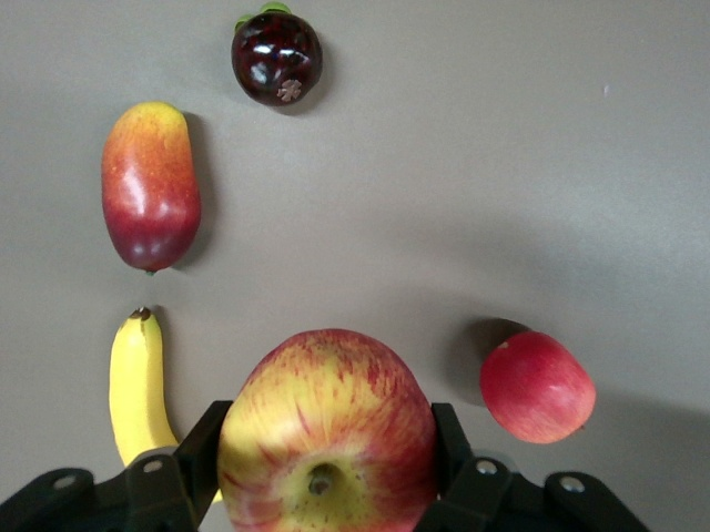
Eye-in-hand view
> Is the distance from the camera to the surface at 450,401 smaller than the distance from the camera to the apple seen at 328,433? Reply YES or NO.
NO
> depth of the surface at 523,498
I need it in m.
That's 0.103 meters.
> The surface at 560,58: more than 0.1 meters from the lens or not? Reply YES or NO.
YES
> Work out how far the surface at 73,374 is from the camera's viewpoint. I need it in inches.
15.1 inches or so.
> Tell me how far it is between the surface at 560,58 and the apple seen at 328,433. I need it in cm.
Somewhere around 31.7 centimeters.
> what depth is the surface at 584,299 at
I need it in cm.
Approximately 34.3 centimeters.
